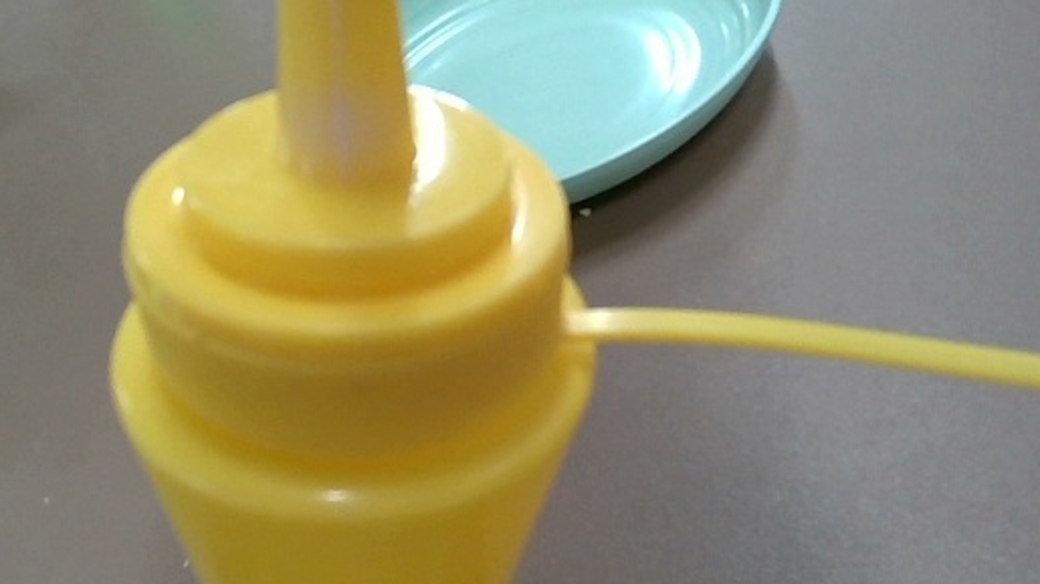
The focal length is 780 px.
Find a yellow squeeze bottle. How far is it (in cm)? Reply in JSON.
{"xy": [352, 380], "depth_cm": 7.8}
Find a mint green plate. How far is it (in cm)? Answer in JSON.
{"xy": [602, 31], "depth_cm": 33.4}
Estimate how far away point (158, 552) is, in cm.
25.5
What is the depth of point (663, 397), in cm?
22.0
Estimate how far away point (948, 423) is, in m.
0.187
